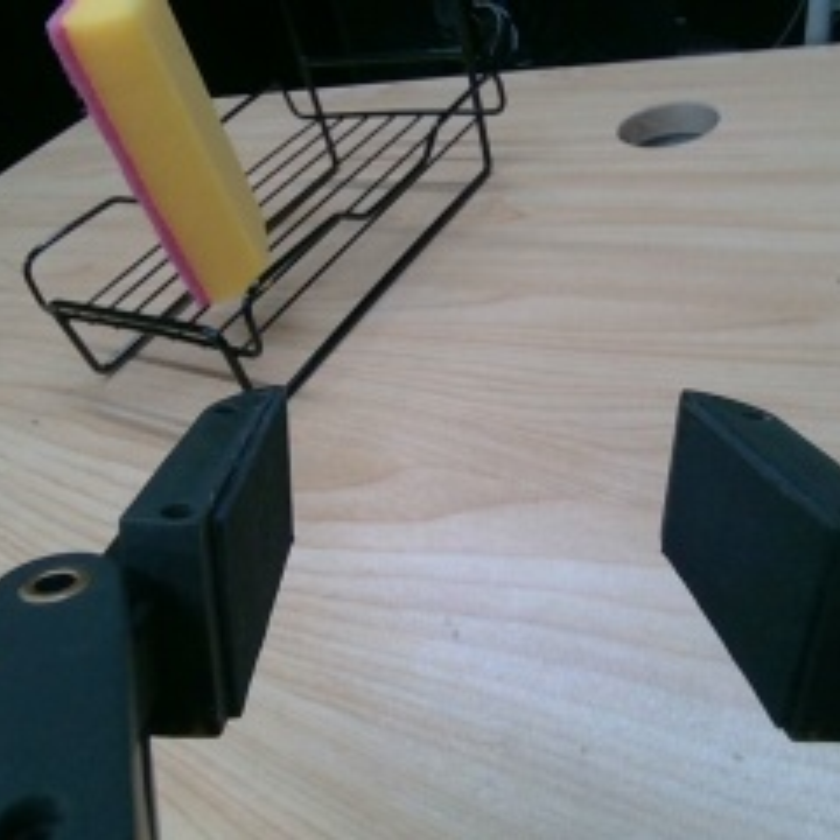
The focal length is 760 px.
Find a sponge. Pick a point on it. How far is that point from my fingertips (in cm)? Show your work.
Where the fingertips would meet: pixel (478, 464), depth ≈ 11.2 cm
Sponge: pixel (113, 36), depth ≈ 23.6 cm
Ahead = object depth − fingertip depth = 23.6 − 11.2 = 12.4 cm
Right of the fingertips ≈ -10.4 cm
Down from the fingertips ≈ -12.6 cm
Total distance = √(ahead² + right² + down²) = √(12.4² + (-10.4)² + (-12.6)²) = 20.5 cm
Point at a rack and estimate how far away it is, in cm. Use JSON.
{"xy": [344, 166], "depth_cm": 46.1}
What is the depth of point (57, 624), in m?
0.061
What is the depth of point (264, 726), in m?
0.204
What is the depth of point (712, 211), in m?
0.323
